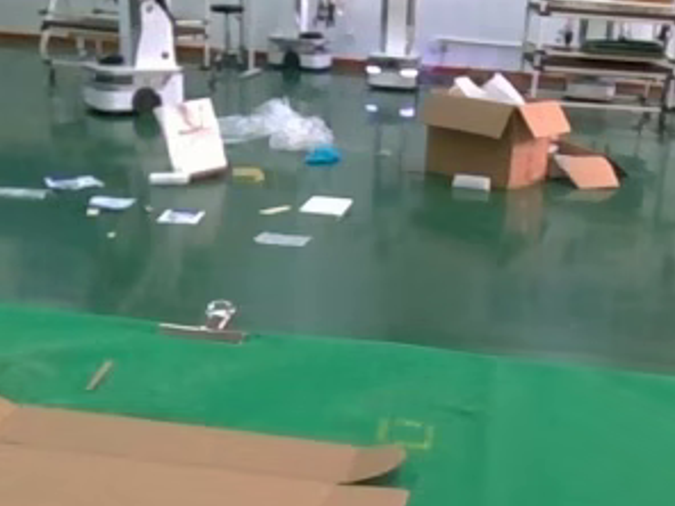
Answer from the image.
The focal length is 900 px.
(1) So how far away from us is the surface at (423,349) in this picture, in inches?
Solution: About 29.7in
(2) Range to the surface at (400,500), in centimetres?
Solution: About 49.0cm
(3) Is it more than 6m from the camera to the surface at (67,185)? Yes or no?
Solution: No
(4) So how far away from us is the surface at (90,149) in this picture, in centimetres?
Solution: About 470.6cm
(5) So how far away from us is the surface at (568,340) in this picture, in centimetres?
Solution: About 275.2cm
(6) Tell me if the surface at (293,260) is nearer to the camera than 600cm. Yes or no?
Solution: Yes
